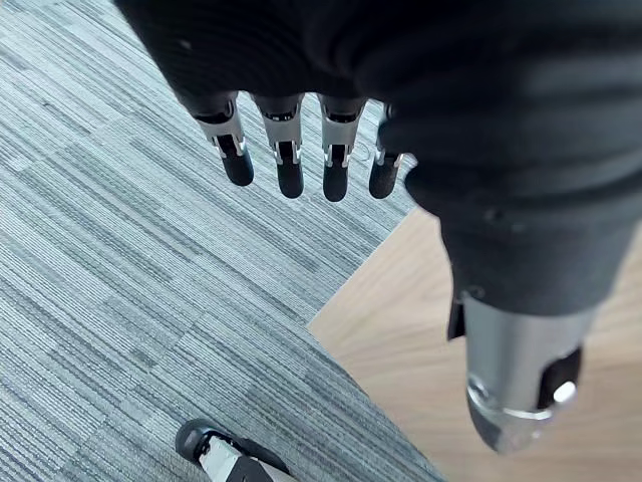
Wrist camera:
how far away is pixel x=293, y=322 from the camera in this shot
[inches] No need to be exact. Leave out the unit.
25
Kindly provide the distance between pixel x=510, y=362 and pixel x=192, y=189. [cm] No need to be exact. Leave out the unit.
76
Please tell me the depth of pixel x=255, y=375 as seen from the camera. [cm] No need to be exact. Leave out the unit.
56
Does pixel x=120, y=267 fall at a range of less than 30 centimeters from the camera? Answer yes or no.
no
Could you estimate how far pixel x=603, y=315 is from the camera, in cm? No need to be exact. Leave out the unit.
19
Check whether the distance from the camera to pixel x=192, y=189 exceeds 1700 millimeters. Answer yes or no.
no
